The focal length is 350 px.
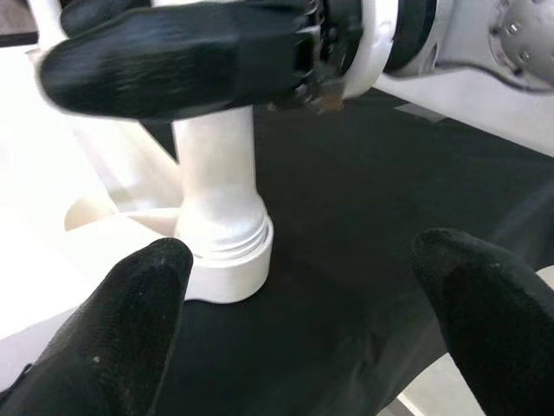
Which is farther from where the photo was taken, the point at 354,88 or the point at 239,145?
the point at 239,145

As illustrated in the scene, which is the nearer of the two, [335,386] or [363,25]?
[363,25]

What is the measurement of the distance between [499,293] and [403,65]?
4.01 inches

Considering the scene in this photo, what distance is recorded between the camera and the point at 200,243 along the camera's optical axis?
19.0 centimetres

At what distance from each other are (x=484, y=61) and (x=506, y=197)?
23.9 centimetres

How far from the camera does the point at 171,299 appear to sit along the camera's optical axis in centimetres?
8.4

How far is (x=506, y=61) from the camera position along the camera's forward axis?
0.146 metres

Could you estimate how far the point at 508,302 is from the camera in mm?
66

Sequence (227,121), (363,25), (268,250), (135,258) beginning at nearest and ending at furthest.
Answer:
(135,258), (363,25), (227,121), (268,250)

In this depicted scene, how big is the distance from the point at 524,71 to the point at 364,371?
0.175 m

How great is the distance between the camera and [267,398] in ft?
0.587

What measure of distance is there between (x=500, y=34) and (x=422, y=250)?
0.105 m

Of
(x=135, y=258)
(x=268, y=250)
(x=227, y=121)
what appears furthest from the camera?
(x=268, y=250)

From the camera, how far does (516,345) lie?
0.213 feet

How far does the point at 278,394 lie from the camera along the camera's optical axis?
0.597 ft

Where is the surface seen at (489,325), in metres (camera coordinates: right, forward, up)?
(0.041, 0.070, -0.023)

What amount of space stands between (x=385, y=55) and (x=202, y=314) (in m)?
0.165

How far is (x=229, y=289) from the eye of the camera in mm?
209

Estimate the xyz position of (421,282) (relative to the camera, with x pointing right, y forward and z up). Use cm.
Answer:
(3.8, 9.6, -2.0)

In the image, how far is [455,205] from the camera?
0.323 meters

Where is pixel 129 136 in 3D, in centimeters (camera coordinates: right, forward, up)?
(-11.2, 26.1, 5.5)

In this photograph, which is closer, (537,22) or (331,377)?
(537,22)

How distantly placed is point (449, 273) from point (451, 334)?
0.045 ft
